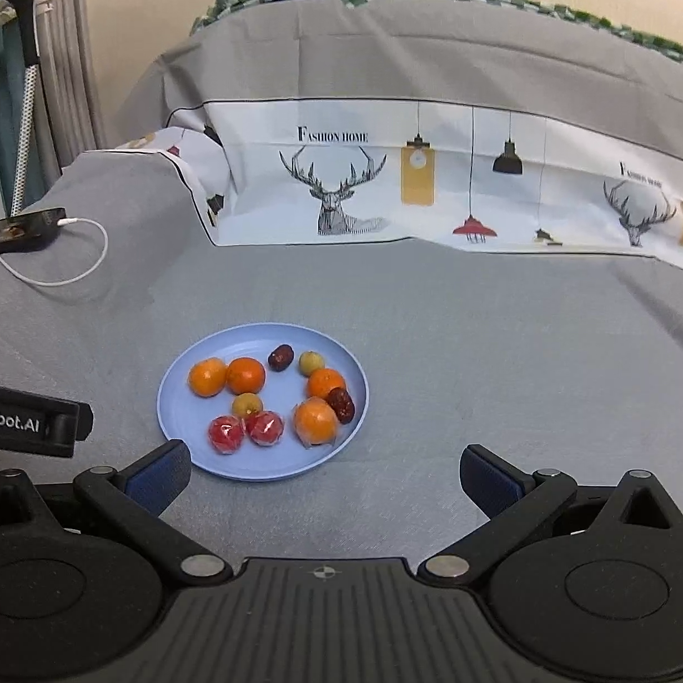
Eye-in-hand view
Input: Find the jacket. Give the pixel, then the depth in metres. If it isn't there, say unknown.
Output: unknown
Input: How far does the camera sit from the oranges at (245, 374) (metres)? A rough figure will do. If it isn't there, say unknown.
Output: About 0.39m
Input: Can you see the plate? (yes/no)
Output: Yes
